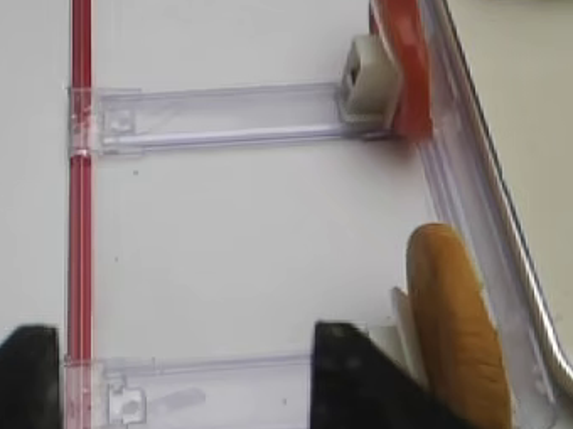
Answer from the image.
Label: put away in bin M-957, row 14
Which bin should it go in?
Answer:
Bin M-957
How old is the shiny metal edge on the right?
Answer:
I can't tell its age from the photo.
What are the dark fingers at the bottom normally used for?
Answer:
Gripping objects
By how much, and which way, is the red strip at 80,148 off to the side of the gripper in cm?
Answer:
left by 4.7 cm
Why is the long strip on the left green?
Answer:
The long strip on the left is red, not green.
